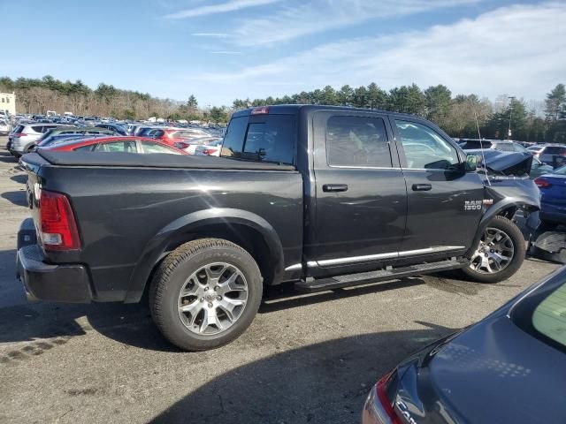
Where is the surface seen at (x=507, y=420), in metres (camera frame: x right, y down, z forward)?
(0.71, 0.66, 1.33)

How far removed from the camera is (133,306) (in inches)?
168

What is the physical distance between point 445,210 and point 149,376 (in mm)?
3335

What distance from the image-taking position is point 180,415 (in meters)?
2.62

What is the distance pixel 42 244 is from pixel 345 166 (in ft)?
8.49

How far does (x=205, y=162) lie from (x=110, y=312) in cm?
182

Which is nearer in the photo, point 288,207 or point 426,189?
point 288,207

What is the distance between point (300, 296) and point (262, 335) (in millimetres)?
972

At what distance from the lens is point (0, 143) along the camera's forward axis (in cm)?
2867

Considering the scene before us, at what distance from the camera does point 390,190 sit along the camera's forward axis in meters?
4.15

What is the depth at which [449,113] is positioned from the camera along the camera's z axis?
4531 centimetres

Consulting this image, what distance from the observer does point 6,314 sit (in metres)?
3.94

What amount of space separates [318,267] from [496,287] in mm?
2665

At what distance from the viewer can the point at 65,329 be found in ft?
12.1

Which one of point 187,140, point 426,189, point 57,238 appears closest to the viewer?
point 57,238

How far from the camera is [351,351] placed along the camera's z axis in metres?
3.47

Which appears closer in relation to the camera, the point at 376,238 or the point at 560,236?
the point at 376,238

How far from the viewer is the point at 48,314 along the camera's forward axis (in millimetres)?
3973

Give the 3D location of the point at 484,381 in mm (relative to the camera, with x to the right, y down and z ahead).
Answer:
(730, 614, 1528)

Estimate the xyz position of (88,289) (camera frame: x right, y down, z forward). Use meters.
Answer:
(-1.40, 0.56, 3.03)

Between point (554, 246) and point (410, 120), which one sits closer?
point (410, 120)

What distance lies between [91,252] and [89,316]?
1313 millimetres

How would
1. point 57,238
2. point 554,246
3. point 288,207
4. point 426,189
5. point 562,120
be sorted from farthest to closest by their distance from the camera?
point 562,120 > point 554,246 > point 426,189 > point 288,207 > point 57,238
